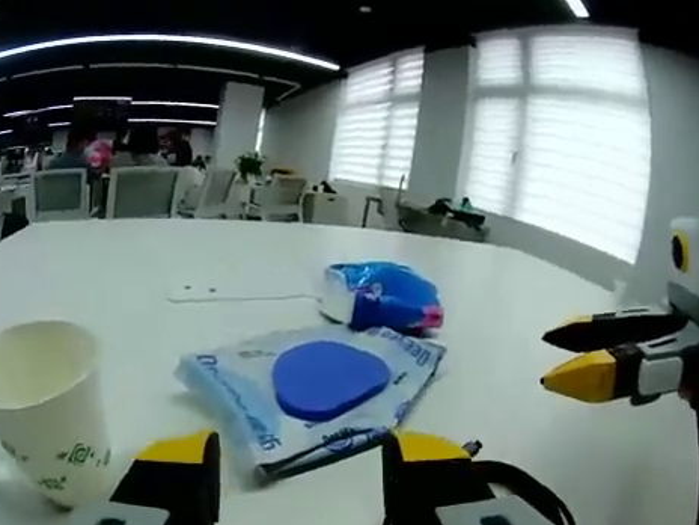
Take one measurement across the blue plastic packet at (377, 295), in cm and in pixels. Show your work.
Physical span ≈ 15.0 cm
Edges: (321, 292), (439, 299)
Apparent span = √((439 − 321)² + (299 − 292)²) = 118 px
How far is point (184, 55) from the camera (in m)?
3.787
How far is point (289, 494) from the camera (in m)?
0.154
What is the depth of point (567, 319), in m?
0.541
